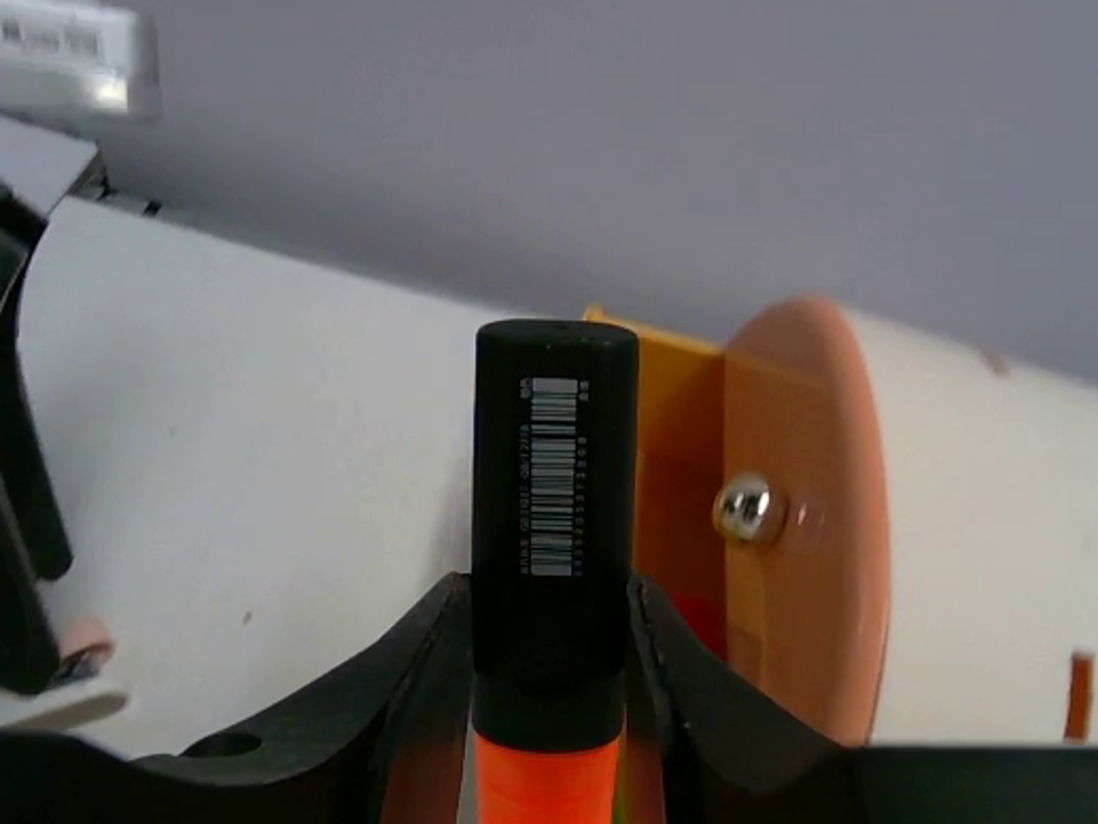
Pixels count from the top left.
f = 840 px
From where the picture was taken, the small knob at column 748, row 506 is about 25.4 centimeters away.
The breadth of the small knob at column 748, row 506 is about 2.2 centimeters.
